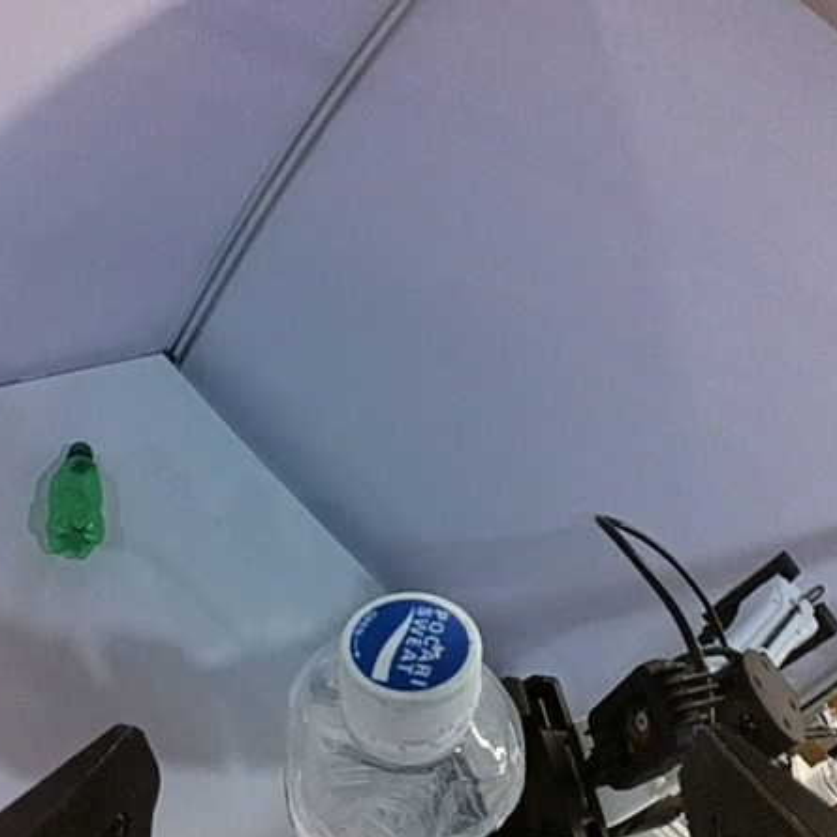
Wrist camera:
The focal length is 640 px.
**Question:** Which is horizontally closer to the left edge of the image, the labelled bottle seen at <407, 753> or the green bottle seen at <76, 489>?
**Answer:** the green bottle

**Question:** Suppose the image is cut down the middle and the two halves trade places. Would the green bottle seen at <76, 489> then sit in the left-hand half?
**Answer:** no

**Question:** Moving at the same steady speed straight from the camera, which could the gripper reach last, the green bottle seen at <76, 489> or the labelled bottle seen at <407, 753>?
**Answer:** the green bottle

